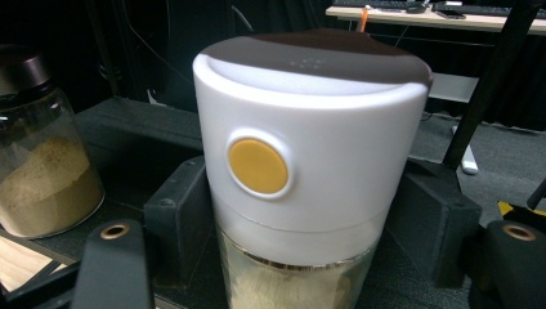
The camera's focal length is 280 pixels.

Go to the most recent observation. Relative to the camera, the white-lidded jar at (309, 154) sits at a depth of 0.056 m.
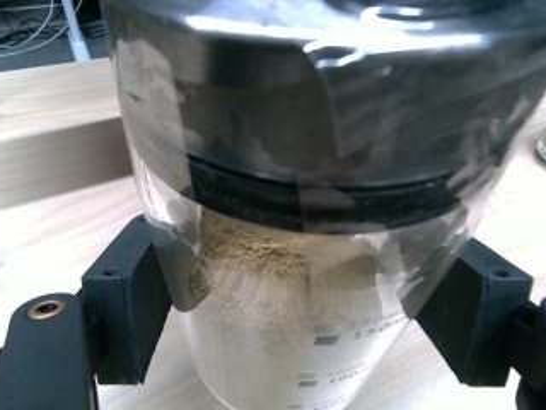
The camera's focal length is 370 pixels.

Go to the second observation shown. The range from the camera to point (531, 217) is 0.324 m.
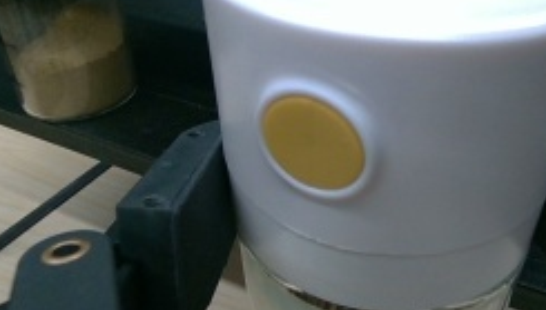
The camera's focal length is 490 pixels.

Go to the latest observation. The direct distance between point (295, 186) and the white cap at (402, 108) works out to 0.020 m.
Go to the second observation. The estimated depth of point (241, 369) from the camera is 0.085 m.
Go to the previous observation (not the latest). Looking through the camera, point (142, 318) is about 0.075 m away.
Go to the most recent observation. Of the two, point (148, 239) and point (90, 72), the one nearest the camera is point (148, 239).
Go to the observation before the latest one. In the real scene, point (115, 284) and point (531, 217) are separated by 0.356 m, point to point.
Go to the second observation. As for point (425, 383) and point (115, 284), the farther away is point (425, 383).
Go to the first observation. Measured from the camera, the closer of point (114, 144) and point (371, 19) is point (114, 144).
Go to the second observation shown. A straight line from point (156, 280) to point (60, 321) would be 0.026 m long.
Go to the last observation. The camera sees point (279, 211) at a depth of 0.072 m.
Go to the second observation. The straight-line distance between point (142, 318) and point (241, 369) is 0.026 m.
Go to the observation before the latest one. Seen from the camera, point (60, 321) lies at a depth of 0.059 m.
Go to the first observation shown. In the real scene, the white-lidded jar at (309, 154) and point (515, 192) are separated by 1.731 m, point to point.
